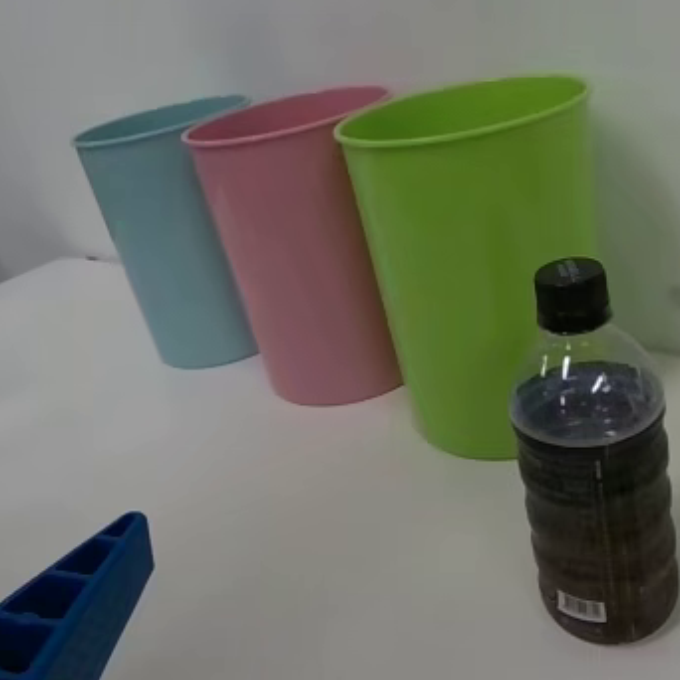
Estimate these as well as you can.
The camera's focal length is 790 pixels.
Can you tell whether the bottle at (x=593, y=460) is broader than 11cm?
nope
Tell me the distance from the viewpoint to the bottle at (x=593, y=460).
It's about 32.3cm away.
